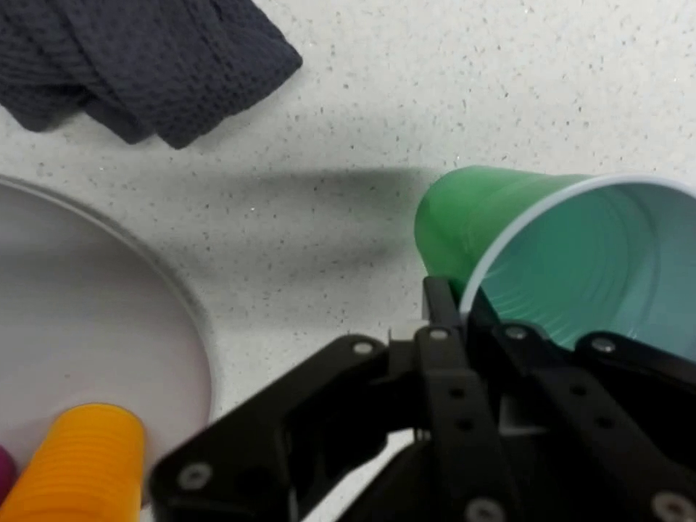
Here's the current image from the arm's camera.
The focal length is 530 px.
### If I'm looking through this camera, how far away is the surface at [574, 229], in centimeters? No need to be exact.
about 22 centimeters

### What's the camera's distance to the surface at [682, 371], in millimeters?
about 110 millimeters

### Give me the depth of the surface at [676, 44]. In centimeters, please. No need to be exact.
about 28 centimeters

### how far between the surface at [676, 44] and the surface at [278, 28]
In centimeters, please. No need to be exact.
about 21 centimeters

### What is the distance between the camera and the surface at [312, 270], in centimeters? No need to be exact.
about 32 centimeters

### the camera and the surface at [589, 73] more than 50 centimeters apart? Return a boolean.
false

